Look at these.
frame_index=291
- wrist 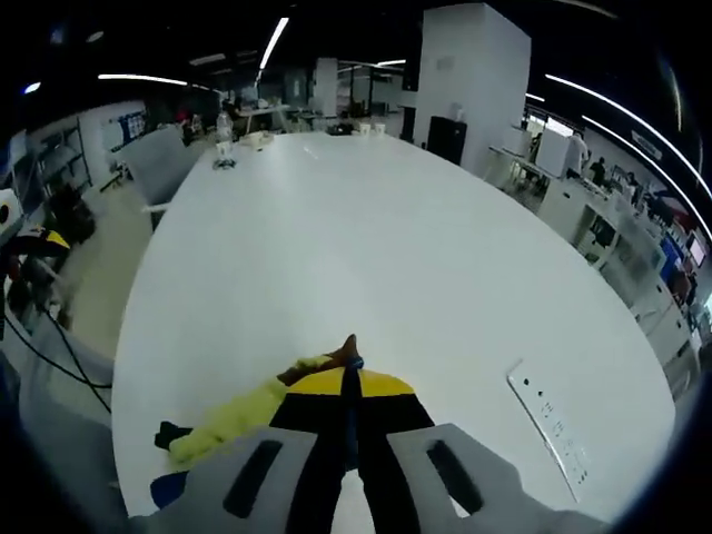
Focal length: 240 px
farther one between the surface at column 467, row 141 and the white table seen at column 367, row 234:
The surface at column 467, row 141
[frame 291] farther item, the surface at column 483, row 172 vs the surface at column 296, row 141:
The surface at column 483, row 172
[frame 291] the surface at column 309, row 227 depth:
0.49 metres
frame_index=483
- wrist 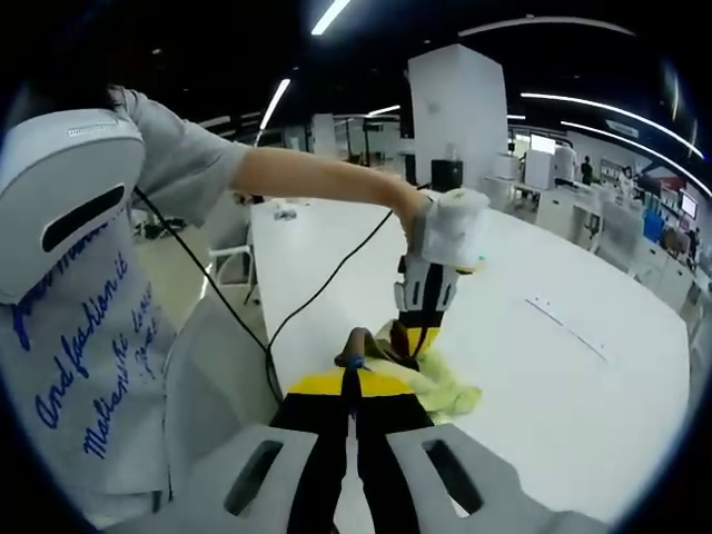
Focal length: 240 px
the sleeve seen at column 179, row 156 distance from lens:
0.20 metres
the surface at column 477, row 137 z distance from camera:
2.33 metres
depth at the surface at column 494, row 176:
2.24 metres
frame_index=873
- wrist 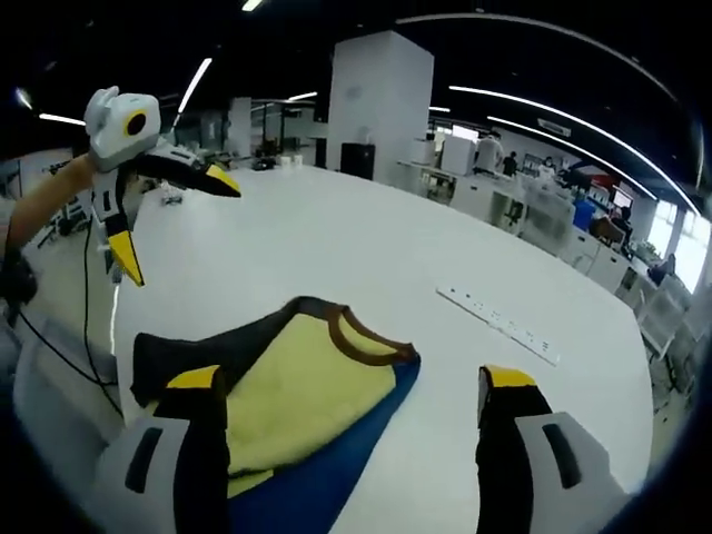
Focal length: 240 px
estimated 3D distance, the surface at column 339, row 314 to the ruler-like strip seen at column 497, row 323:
0.29 metres
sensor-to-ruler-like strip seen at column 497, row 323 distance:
0.37 metres
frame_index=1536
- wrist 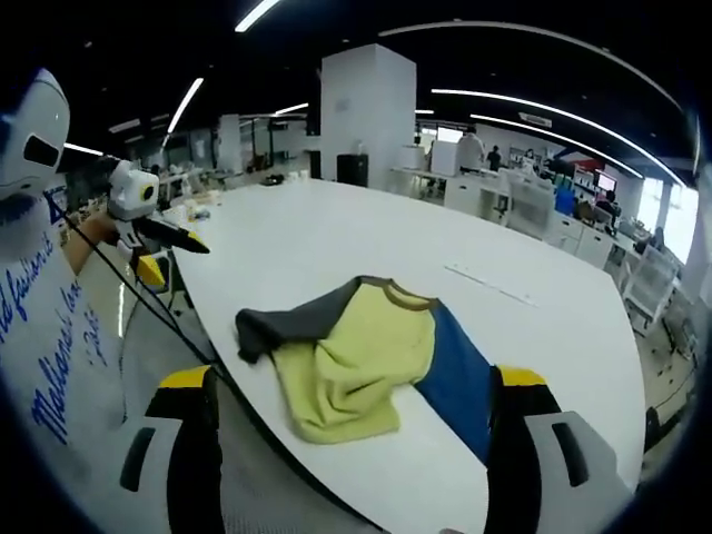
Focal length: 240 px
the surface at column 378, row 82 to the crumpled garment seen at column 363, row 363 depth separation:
2.01 metres
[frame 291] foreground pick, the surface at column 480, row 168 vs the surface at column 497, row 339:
The surface at column 497, row 339
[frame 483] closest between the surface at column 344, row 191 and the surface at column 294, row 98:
The surface at column 344, row 191
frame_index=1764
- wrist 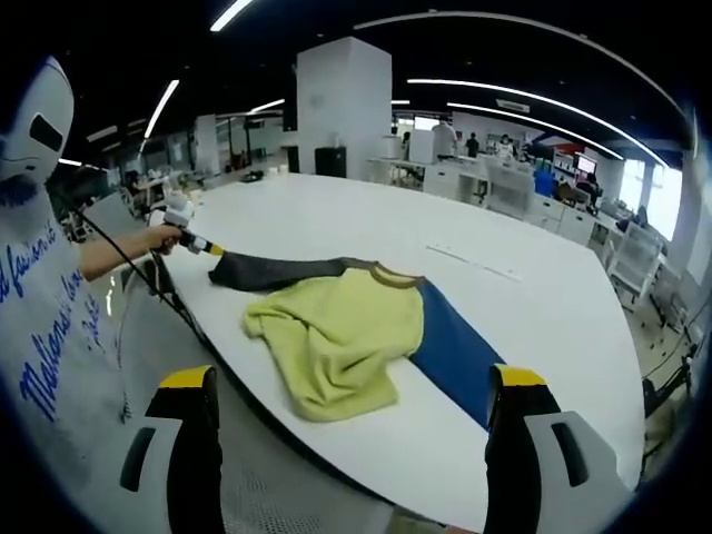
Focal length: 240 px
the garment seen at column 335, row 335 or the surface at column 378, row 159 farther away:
The surface at column 378, row 159
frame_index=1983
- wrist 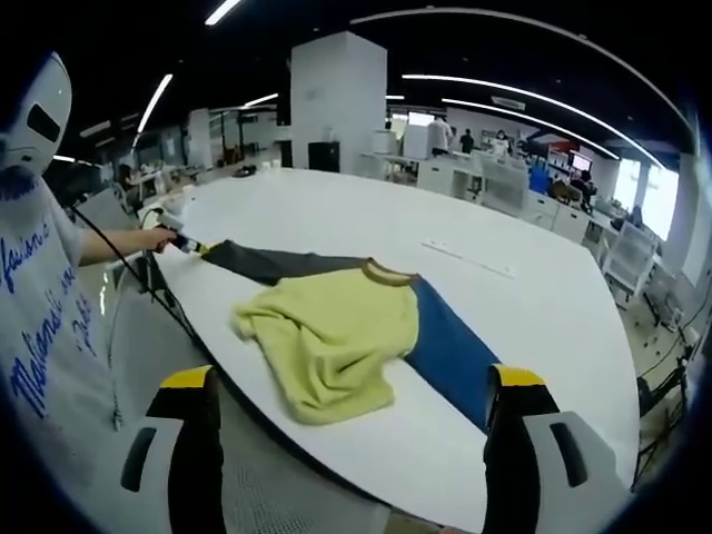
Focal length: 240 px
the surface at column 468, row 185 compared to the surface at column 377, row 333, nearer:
The surface at column 377, row 333
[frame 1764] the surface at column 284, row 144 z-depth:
3.46 metres
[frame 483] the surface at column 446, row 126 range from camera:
2.48 metres
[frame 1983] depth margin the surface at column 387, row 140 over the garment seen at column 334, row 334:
2.09 metres
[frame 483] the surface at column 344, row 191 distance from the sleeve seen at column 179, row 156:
0.21 metres
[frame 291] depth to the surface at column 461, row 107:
1.92 metres
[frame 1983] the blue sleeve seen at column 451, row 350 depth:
0.34 metres
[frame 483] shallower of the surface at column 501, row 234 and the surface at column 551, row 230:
The surface at column 501, row 234
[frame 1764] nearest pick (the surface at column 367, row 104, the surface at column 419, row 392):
The surface at column 419, row 392
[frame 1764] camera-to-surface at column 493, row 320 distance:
0.40 metres
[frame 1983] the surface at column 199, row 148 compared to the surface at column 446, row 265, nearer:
The surface at column 446, row 265
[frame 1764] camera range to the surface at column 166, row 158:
4.15 metres
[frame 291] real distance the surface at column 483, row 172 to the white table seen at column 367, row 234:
2.60 metres
